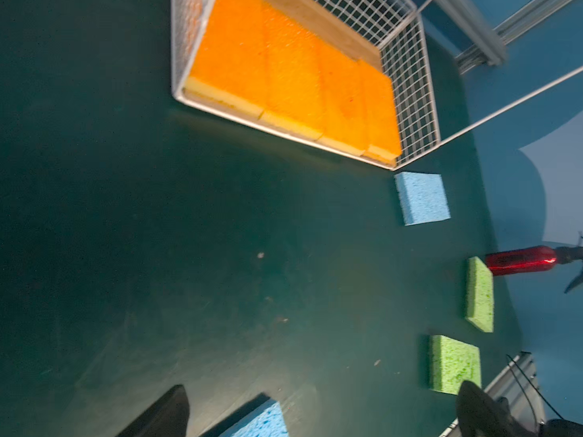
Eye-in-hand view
If the orange sponge located at (294, 109) is ranked as less distant from the camera than the green sponge located at (480, 312), is that ranking wrong or correct?
Answer:
Correct
If the robot turns its camera a little to the right, does the blue sponge located at (419, 187) move toward the middle of the view?
Answer:
Yes
If a bug swapped left and right in a detector, which object would it wrongly call the left one, the green sponge located at (480, 312) or the orange sponge located at (294, 109)?
Answer:
The green sponge
In this photo, which edge of the blue sponge located at (419, 187) faces toward the orange sponge located at (294, 109): left or right?
Answer:
Left
Were the two exactly the same model, which would appear bigger in this gripper's view, the orange sponge located at (294, 109) or the blue sponge located at (419, 187)?
Answer:
The orange sponge
